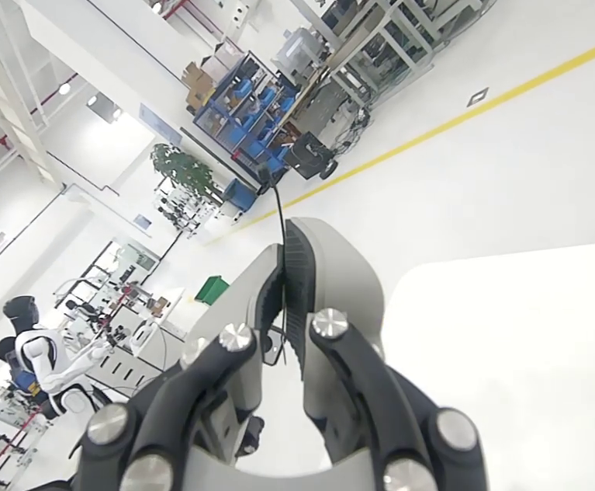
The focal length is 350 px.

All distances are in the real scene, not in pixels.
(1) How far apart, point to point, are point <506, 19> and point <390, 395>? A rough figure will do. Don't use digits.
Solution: Three hundred fifty-five centimetres.
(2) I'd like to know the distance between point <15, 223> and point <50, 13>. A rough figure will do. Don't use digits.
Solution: Three hundred eighty-six centimetres.
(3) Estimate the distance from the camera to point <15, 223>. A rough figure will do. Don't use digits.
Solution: Six hundred six centimetres.
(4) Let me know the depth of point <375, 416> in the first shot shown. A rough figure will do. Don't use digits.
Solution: Seven centimetres.
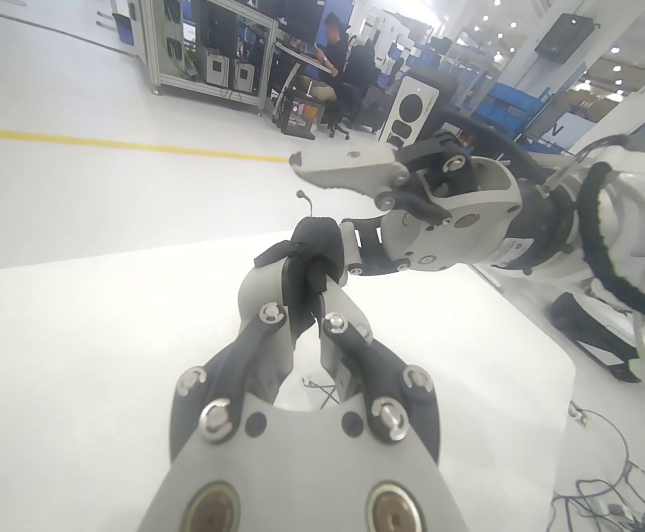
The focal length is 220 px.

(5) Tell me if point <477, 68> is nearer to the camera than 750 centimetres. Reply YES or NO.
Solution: YES.
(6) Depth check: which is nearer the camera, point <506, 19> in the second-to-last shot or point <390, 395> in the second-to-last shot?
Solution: Point <390, 395> in the second-to-last shot.
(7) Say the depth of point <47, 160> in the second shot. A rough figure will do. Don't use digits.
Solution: One hundred thirty-one centimetres.
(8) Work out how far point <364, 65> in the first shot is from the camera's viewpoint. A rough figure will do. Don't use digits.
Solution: Four hundred four centimetres.
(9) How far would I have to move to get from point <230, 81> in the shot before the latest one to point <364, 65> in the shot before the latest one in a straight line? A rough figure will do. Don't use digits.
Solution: One hundred seventy-one centimetres.
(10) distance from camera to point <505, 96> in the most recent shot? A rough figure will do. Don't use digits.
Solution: Four hundred twelve centimetres.
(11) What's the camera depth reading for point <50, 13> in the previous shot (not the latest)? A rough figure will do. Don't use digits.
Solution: Three hundred ninety-five centimetres.
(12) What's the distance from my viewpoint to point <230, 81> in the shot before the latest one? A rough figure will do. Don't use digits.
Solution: Four hundred forty-four centimetres.
